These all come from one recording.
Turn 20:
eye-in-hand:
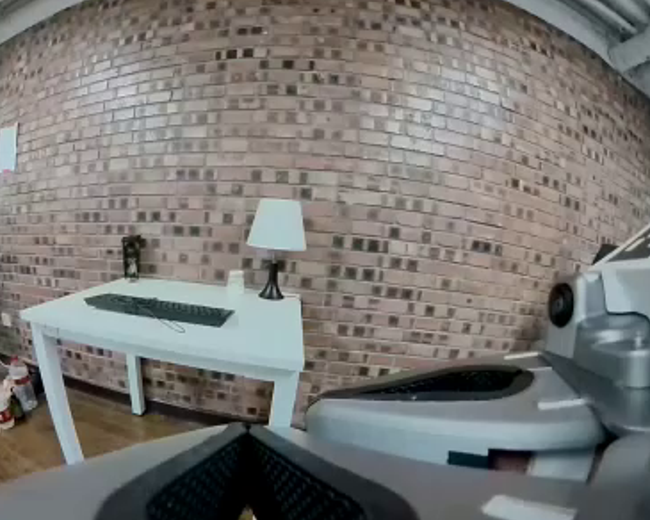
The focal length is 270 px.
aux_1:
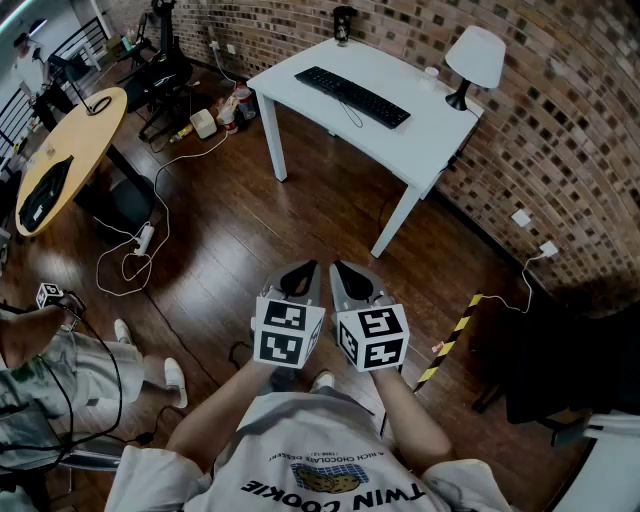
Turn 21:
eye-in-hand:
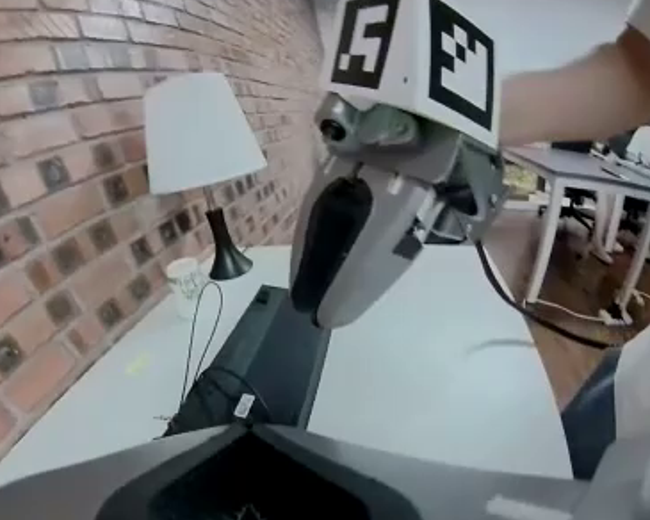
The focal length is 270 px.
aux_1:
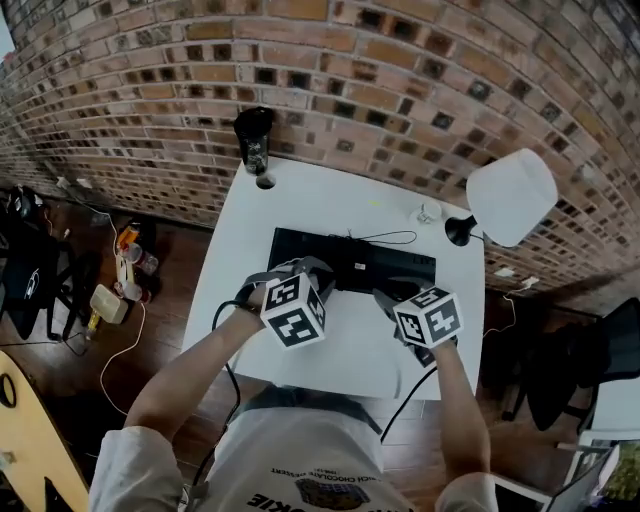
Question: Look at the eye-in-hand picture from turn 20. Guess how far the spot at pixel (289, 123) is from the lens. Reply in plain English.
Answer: The spot at pixel (289, 123) is at a depth of 106.0 centimetres.

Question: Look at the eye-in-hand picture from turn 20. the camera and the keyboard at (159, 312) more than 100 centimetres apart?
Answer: no

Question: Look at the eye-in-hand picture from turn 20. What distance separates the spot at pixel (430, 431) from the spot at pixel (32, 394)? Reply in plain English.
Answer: The distance of the spot at pixel (430, 431) from the spot at pixel (32, 394) is about 186.2 centimetres.

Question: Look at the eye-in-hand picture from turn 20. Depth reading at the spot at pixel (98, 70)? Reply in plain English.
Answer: The depth of the spot at pixel (98, 70) is 91.7 centimetres.

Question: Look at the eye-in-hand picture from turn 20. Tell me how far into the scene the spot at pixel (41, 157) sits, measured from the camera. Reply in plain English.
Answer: The spot at pixel (41, 157) sits 90.7 centimetres from the camera.

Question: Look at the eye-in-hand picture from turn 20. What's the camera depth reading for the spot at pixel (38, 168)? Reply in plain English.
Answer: From where the picture was taken, the spot at pixel (38, 168) is about 90.8 centimetres away.

